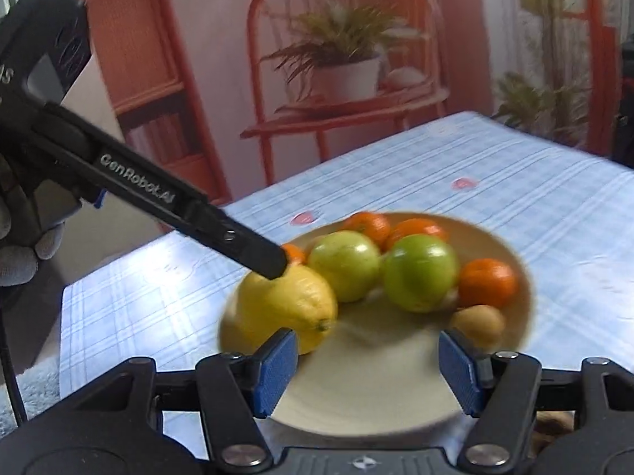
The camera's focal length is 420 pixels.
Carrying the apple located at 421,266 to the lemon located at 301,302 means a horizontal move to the left in the frame.
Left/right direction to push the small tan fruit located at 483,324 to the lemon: left.
